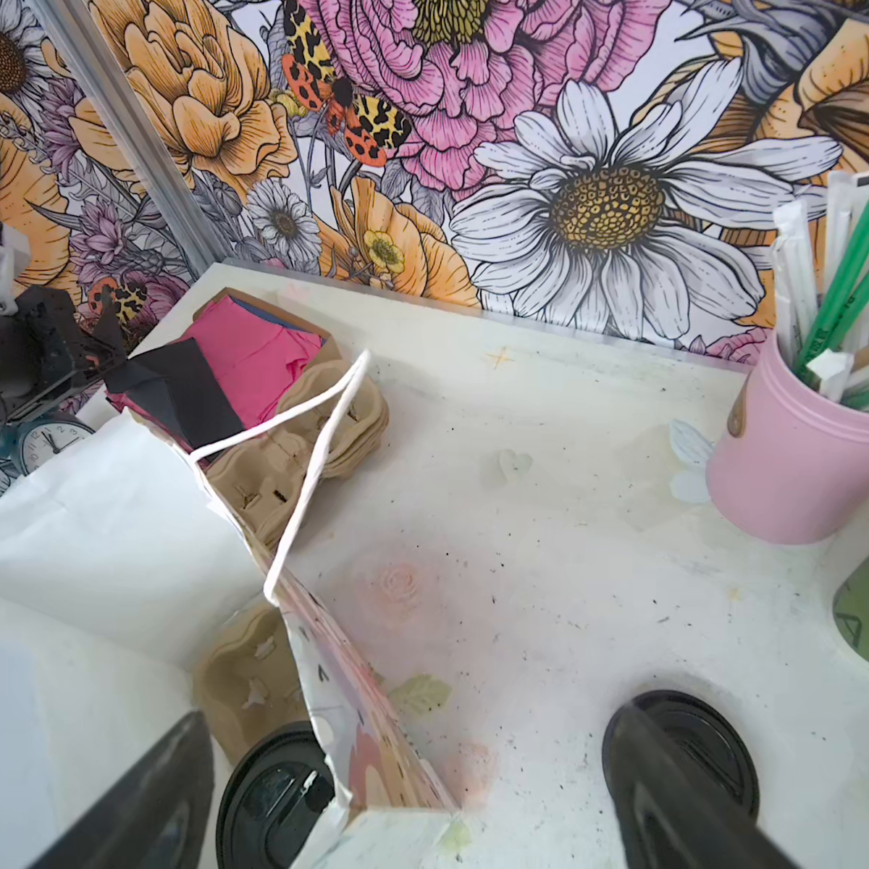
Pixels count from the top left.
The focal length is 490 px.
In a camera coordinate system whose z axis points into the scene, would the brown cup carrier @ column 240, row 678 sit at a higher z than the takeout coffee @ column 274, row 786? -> yes
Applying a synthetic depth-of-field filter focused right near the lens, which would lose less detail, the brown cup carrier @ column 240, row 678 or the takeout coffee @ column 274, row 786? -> the takeout coffee
